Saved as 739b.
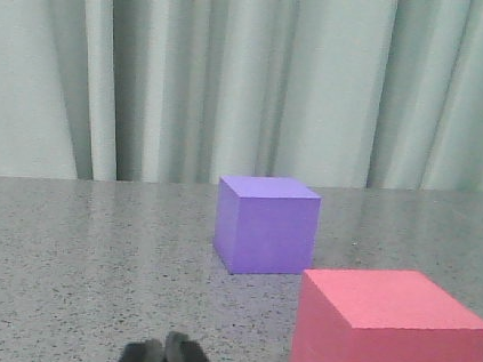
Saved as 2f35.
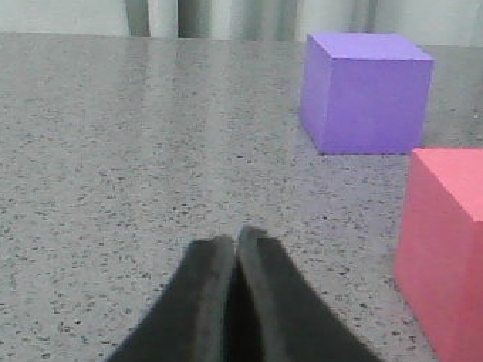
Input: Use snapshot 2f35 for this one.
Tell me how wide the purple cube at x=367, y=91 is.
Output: About 8.1 cm.
